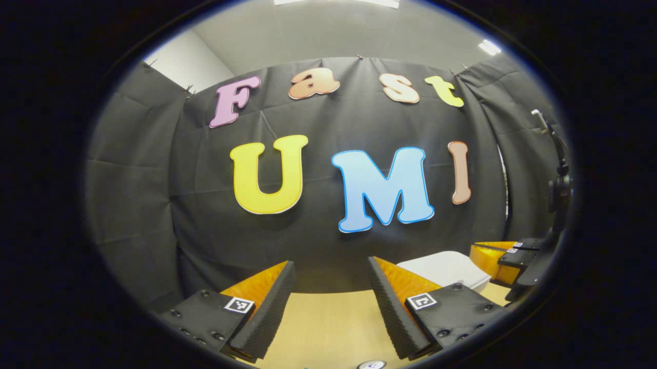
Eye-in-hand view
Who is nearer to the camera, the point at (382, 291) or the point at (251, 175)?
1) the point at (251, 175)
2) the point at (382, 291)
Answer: 2) the point at (382, 291)
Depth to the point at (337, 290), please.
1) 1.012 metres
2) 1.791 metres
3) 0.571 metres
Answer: 3) 0.571 metres
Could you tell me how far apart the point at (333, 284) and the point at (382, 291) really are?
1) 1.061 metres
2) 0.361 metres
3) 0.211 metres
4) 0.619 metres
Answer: 4) 0.619 metres
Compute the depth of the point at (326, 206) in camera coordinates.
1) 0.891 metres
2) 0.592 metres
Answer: 2) 0.592 metres
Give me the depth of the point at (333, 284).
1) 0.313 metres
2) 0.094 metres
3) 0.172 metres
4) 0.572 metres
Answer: 4) 0.572 metres
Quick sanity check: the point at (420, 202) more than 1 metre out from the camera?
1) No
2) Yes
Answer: 1) No
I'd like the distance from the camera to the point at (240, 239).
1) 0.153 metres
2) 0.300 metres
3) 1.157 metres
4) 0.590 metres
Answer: 4) 0.590 metres
